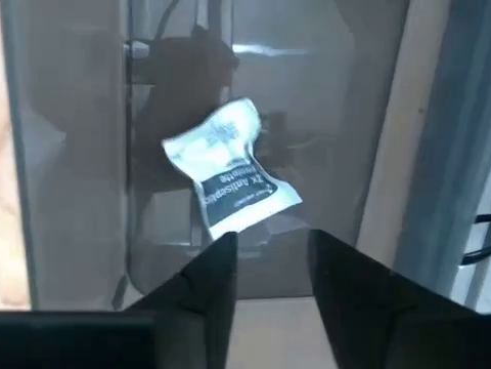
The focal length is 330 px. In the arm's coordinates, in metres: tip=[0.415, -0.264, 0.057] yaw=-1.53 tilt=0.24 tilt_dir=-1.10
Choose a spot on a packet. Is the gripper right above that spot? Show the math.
Packet: pixel (230, 183)
Going straight down, the gripper lands at: (247, 210)
Error right in the image ≈ -0.007 m
Error up in the image ≈ 0.011 m
Image right, in the arm's axes = (cos(yaw), sin(yaw)) = (cos(-1.53), sin(-1.53)) = (0.041, -0.999)
Image up, in the arm's axes = (-sin(yaw), cos(yaw)) = (0.999, 0.041)
Move = error right × image right + error up × image up = -0.007 × (0.041, -0.999) + 0.011 × (0.999, 0.041) = (0.011, 0.007) m
Goal = tip + move = (0.415, -0.264) + (0.011, 0.007) = (0.426, -0.257) m
Distance to move = √(0.011² + 0.007²) = 0.013 m
Lined up (within 0.02 m)? 0.013 < 0.02, so yes
